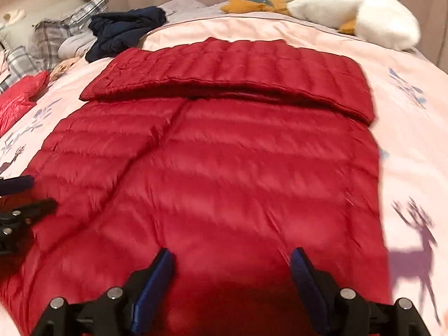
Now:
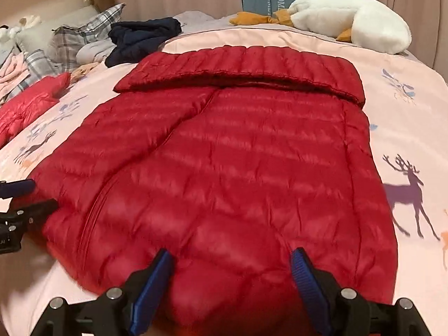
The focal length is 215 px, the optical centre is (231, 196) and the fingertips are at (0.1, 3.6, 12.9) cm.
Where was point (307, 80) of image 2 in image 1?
[304, 92]
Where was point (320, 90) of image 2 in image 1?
[320, 104]
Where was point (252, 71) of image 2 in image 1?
[231, 78]
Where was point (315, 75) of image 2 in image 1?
[315, 84]
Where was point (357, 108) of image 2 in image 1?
[365, 129]
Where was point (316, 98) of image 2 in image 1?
[315, 116]
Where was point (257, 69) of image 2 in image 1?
[238, 76]
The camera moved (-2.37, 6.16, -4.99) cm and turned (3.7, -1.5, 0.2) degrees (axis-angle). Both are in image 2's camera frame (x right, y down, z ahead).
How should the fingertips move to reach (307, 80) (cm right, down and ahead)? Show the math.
Same point in image 1: (304, 92)
Lens distortion: too large to triangulate
Depth by eye ≈ 24.1 cm
Right of the camera ≈ 10.1 cm
Down from the camera ≈ -15.3 cm
From the fingertips = (right, down, depth) - fingertips = (10.1, -15.3, 24.1) - (0.1, 3.6, 12.9) = (10.0, -18.9, 11.2) cm
If I closed now, would that point be between the fingertips? no
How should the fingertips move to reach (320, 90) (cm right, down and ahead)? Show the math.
Same point in image 1: (320, 104)
Lens distortion: too large to triangulate
Depth by eye ≈ 24.6 cm
Right of the camera ≈ 12.0 cm
Down from the camera ≈ -14.3 cm
From the fingertips = (right, down, depth) - fingertips = (12.0, -14.3, 24.6) - (0.1, 3.6, 12.9) = (11.9, -17.9, 11.7) cm
If I closed now, would that point be between the fingertips? no
